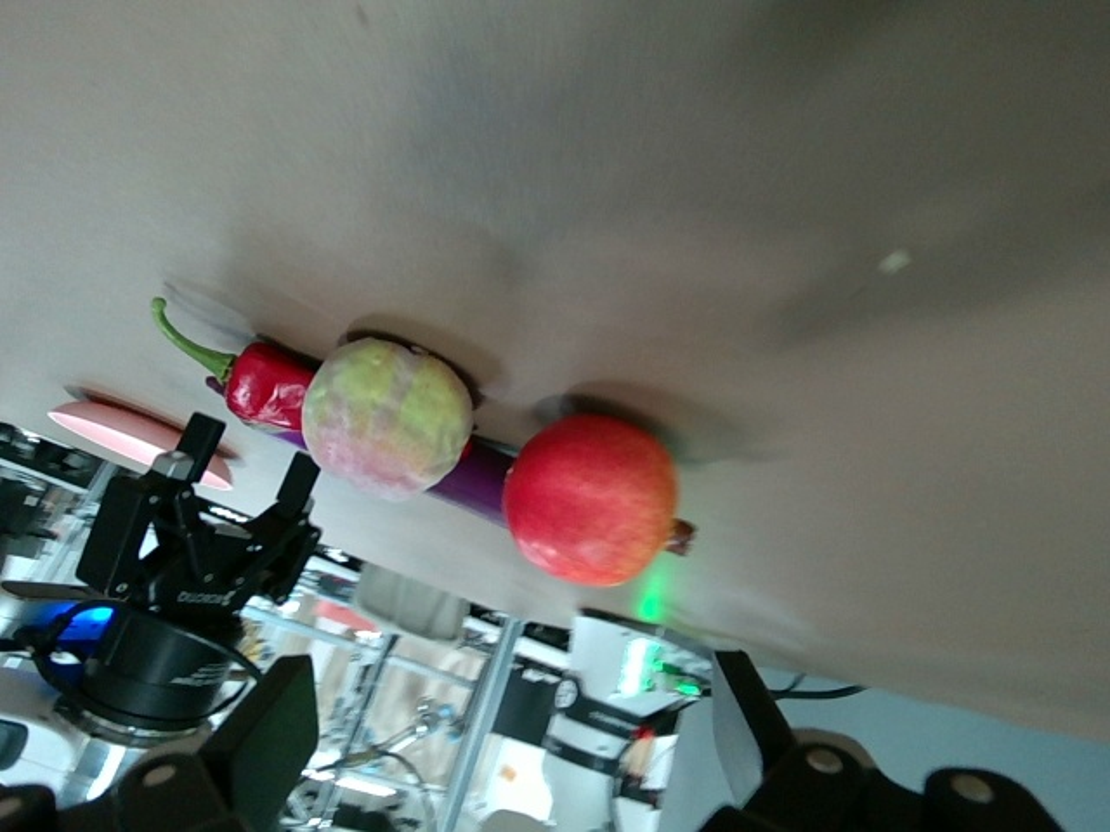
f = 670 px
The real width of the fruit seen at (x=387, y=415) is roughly 0.07 m.
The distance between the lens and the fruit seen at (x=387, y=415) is 0.29 m.
